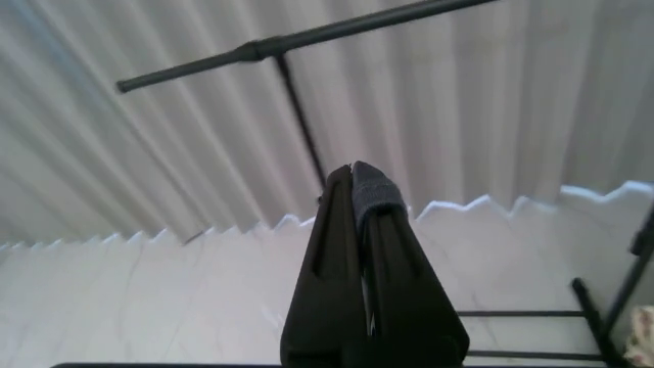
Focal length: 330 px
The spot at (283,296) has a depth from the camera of 1.52 meters.
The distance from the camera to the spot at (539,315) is 1.17 meters.
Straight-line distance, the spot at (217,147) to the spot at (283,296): 0.75 meters.
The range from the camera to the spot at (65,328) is 1.76 meters.
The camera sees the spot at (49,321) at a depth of 1.83 meters.
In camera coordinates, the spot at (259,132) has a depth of 1.46 meters.
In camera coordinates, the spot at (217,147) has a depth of 1.53 meters.
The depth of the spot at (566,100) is 1.16 meters.
